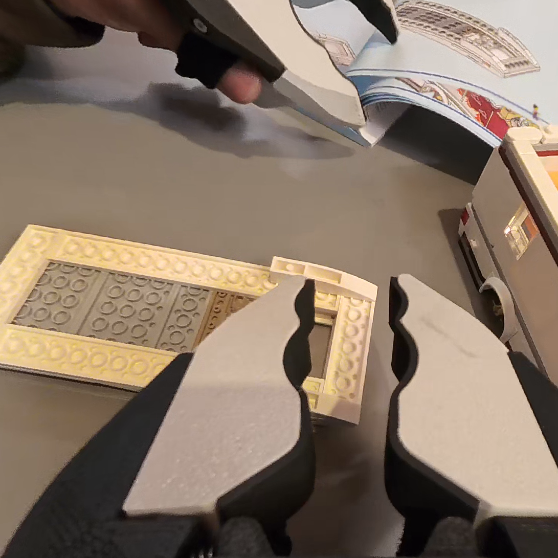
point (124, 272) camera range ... 8 inches
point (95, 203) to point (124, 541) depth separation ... 7 inches
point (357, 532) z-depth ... 6 inches
